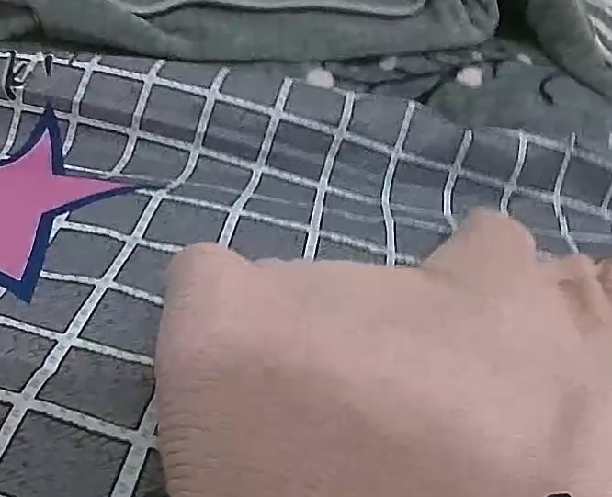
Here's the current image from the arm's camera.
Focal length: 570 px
**In this picture, how far from the camera is the pink knit garment at <413, 405> in centimeters? Tell me briefly.**
It's about 16.6cm away.

**How much distance separates the camera from the spot at pixel <428, 344> in centimeters? Tell me briefly.**
Its depth is about 20.5cm.

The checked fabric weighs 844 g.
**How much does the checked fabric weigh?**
844 g

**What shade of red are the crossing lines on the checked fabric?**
They are white, not red

**What's the depth of the spot at pixel <305, 184> in this frame in centimeters? Tell me briefly.**
The depth is 36.0cm.

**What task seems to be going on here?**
Folding or arranging clothing

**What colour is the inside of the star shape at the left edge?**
Pink

